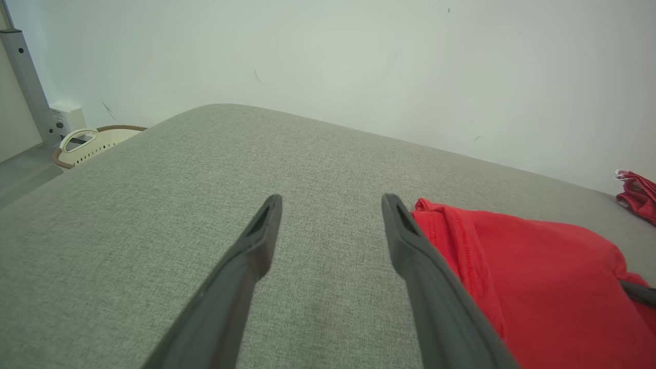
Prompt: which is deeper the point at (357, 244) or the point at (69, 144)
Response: the point at (69, 144)

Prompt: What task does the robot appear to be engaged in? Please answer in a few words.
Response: Handling fabric items

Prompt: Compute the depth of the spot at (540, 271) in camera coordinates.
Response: 20.2 cm

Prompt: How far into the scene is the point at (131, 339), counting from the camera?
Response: 14.7 cm

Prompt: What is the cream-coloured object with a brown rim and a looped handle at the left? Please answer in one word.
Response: Basket

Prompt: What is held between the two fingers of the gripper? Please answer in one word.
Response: Nothing

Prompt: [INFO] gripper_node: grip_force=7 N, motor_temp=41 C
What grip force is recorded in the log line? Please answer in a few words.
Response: 7 N

